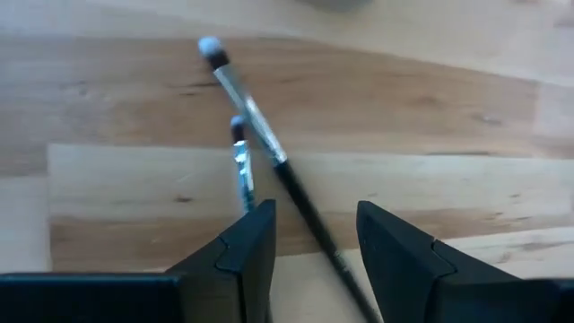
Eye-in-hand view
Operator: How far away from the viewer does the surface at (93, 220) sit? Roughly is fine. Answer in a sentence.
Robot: I'd estimate 97 millimetres.
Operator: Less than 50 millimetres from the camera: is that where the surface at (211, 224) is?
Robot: No.
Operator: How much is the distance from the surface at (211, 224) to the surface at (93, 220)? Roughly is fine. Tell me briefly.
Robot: Close to 39 millimetres.
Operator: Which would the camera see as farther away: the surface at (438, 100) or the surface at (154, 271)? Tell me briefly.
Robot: The surface at (438, 100).
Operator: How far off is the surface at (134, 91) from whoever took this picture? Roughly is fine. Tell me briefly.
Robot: Close to 96 millimetres.
